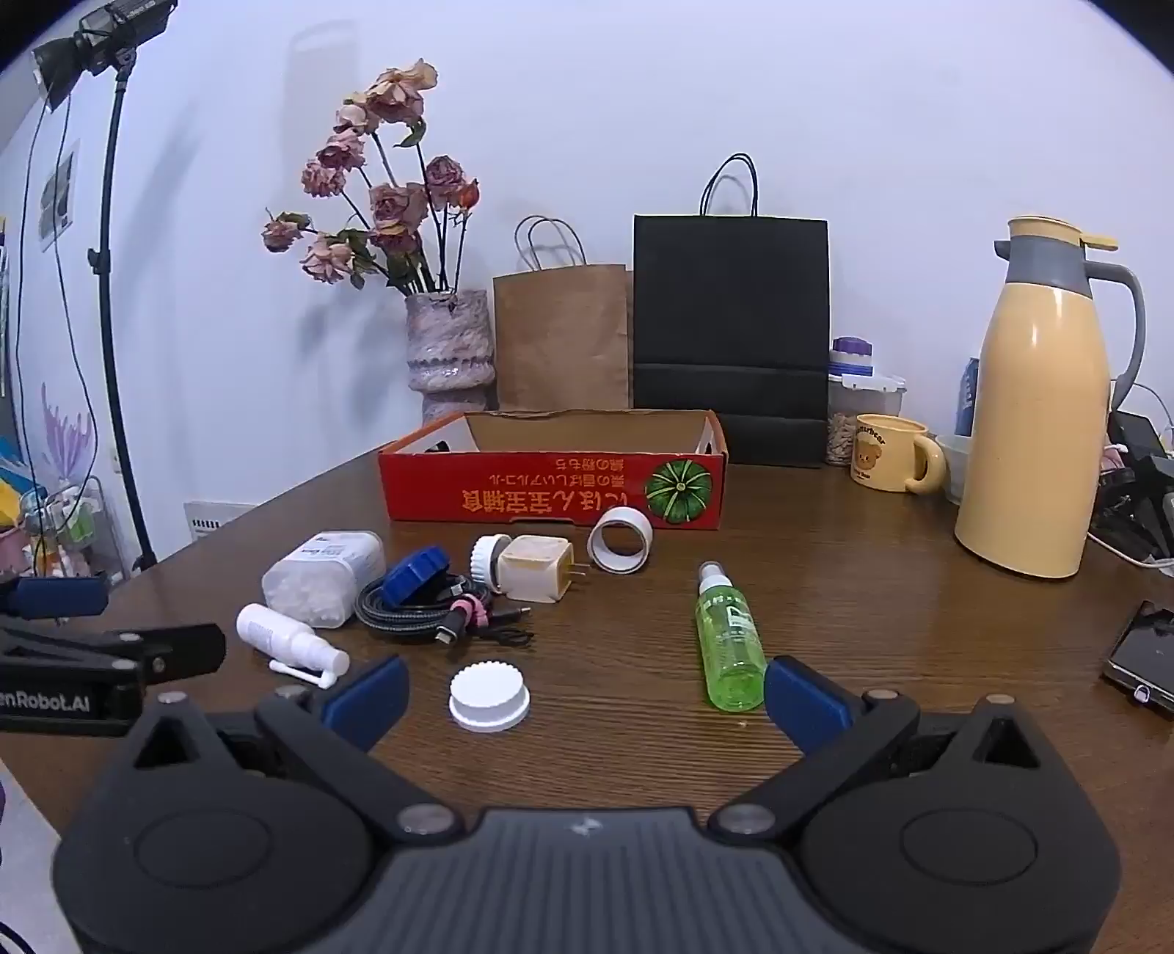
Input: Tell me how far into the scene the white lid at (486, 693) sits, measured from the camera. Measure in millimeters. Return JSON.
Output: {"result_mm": 258}
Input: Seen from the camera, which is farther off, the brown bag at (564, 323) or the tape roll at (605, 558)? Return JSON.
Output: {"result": "brown bag"}
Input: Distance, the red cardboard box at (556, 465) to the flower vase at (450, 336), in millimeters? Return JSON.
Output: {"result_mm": 370}
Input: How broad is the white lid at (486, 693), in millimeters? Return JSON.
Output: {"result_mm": 39}
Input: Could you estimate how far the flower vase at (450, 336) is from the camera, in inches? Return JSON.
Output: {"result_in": 29}
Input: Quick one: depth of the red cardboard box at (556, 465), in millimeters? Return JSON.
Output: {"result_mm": 478}
